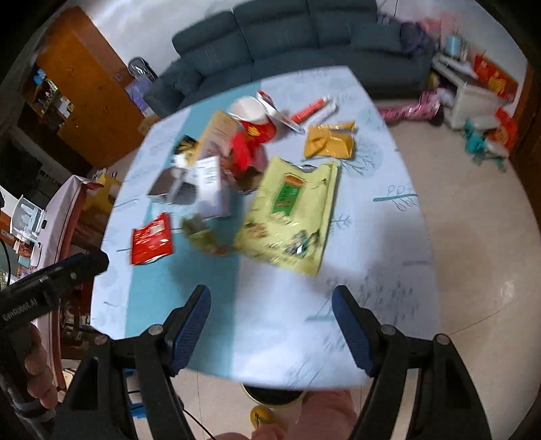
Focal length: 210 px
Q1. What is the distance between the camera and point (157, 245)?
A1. 0.316 m

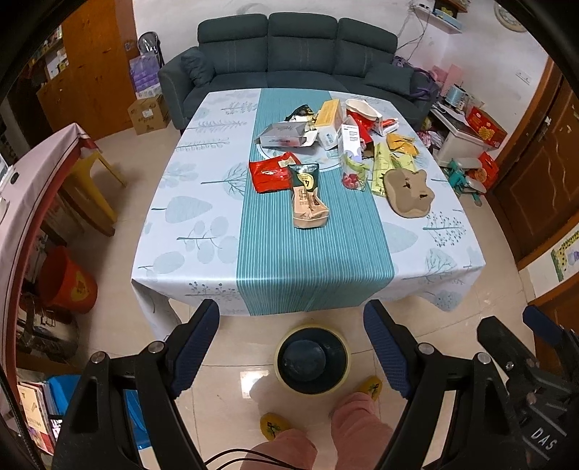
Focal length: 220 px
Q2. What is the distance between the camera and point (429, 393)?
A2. 0.050 m

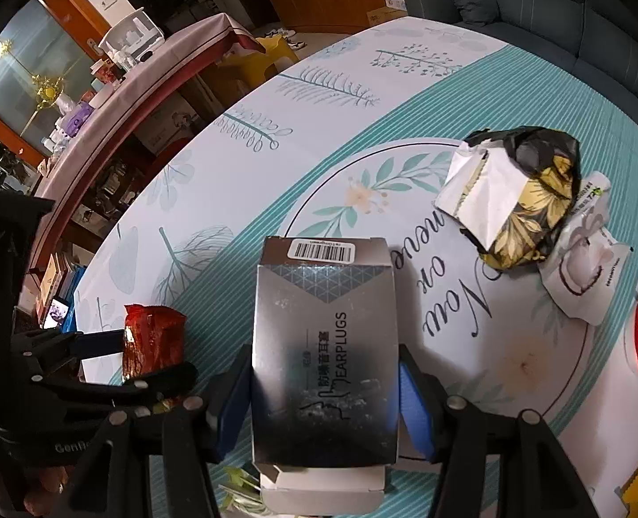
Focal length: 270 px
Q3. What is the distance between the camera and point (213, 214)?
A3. 0.206 m

